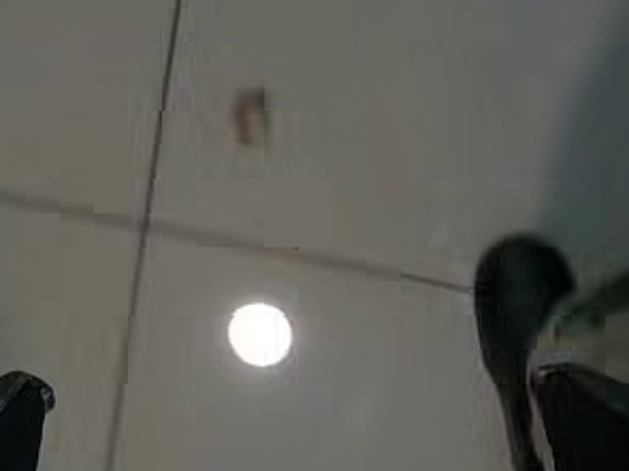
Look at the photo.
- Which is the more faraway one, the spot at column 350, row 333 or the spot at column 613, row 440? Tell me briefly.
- The spot at column 350, row 333, by depth.
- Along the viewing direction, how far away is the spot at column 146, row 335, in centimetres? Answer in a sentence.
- That's 68.7 centimetres.
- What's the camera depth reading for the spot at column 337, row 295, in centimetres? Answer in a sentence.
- It's 67.0 centimetres away.
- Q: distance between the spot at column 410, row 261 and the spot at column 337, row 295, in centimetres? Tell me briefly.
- Best guess: 6.0 centimetres.
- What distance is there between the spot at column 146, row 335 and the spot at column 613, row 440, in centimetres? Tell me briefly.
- Around 61.6 centimetres, point to point.
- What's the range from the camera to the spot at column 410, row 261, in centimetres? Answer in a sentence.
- I'd estimate 66.0 centimetres.
